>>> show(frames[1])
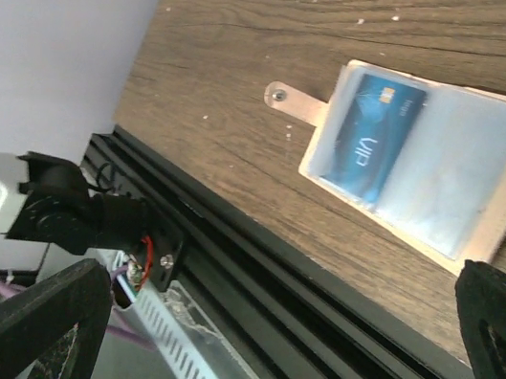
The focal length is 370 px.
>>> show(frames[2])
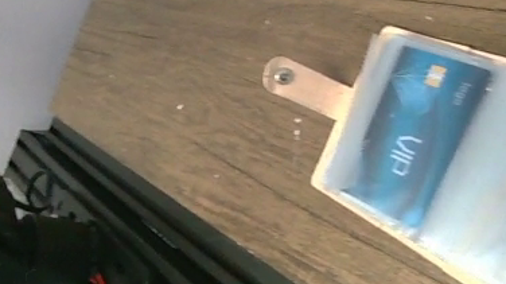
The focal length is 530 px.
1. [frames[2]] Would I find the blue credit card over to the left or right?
Right.
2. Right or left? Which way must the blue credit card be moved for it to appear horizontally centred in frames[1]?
Left.
